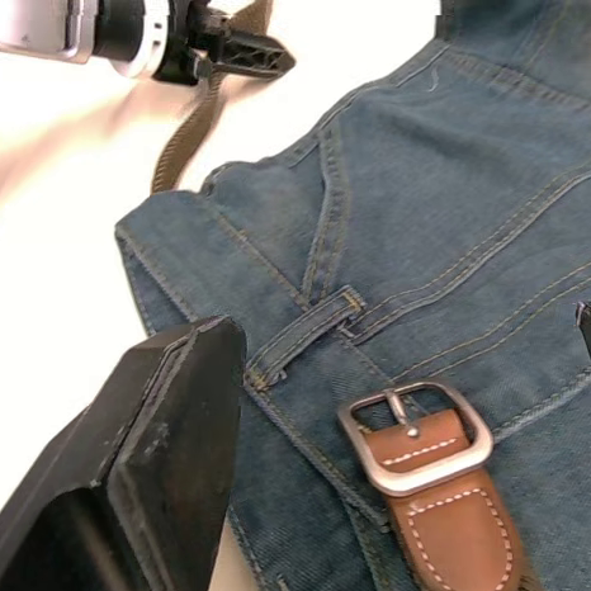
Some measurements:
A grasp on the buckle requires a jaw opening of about 4 cm.
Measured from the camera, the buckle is 14 cm away.
